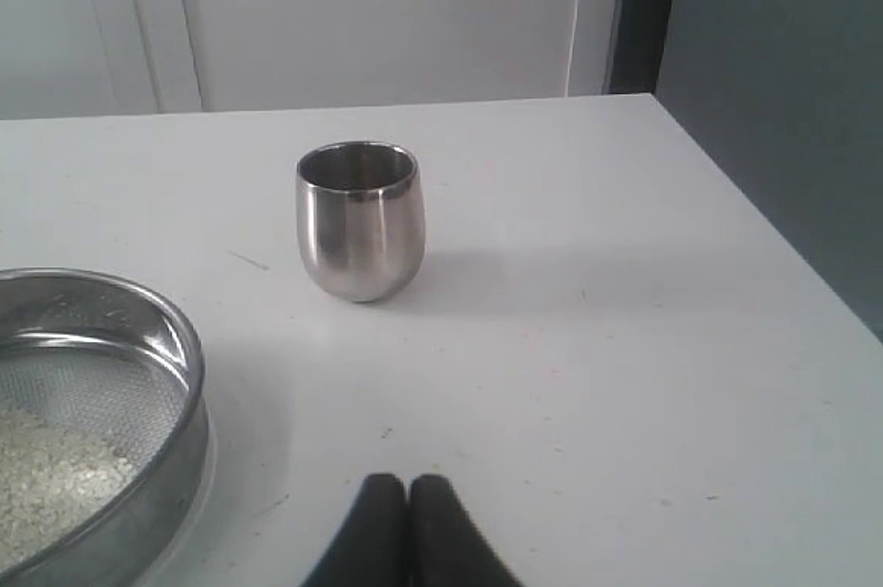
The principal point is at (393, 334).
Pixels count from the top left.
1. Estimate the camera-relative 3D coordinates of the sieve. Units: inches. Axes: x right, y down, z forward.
(-6.5, 0.4, 15.9)
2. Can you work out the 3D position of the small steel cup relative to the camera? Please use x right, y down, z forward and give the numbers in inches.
(-0.7, -2.8, 15.3)
